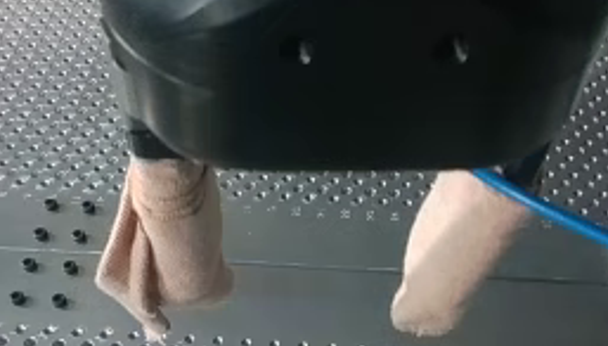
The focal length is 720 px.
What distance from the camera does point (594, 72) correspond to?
71.3 centimetres

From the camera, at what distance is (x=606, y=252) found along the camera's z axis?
562 millimetres

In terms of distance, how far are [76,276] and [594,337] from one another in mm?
377

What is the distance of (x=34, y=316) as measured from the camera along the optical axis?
0.501 meters

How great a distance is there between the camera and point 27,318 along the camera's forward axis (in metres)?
0.499

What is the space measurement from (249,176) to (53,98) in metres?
0.207

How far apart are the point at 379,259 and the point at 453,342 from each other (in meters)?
0.085

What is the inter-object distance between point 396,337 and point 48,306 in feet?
0.822

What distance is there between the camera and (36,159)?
60.8cm

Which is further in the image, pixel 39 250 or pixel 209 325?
pixel 39 250

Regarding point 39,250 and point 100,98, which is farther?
point 100,98

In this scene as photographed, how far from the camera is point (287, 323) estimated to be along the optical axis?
505 millimetres

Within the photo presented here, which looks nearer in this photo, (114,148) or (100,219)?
(100,219)

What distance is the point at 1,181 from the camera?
0.590m

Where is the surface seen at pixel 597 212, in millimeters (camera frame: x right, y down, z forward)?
(236, 32, 590)

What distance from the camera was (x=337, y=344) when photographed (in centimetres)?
49.5

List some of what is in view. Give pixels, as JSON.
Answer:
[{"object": "cable", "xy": [597, 235]}]

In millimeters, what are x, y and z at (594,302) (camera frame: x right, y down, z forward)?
(212, 94, 528)
